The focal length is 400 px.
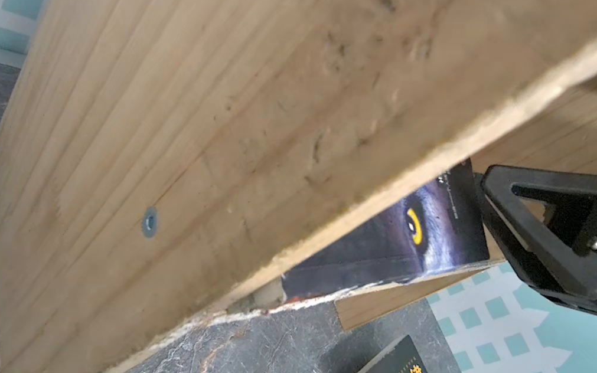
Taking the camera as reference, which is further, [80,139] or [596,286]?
[596,286]

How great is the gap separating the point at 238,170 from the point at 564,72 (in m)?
0.07

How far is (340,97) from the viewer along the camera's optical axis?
0.09m

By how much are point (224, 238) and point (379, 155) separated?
0.05 meters

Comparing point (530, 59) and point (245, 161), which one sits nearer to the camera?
point (530, 59)

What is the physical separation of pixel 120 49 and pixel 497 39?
14.0cm

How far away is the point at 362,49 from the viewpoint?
8.4 centimetres

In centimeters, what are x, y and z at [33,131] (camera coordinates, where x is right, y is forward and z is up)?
(-15.9, 22.4, 3.0)

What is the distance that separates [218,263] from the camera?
10.9cm

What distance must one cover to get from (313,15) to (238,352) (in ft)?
1.17

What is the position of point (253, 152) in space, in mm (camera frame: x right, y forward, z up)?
(-12, 102, 8)

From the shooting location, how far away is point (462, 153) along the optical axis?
0.08 meters

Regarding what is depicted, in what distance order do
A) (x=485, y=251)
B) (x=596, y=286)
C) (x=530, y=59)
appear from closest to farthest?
(x=530, y=59) → (x=596, y=286) → (x=485, y=251)

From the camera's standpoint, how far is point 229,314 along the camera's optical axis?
132 mm

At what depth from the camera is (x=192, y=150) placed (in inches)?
4.73

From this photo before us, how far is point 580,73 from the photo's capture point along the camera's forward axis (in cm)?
6.6

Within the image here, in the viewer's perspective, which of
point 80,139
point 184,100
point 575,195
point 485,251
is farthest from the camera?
point 485,251

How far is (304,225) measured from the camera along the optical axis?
0.09m

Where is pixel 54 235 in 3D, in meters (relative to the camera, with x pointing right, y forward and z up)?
(-0.125, 0.191, -0.024)

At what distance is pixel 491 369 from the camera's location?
0.72m

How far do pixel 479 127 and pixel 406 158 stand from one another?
1.3cm

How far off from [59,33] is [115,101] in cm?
8.5

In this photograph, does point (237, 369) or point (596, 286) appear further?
point (237, 369)
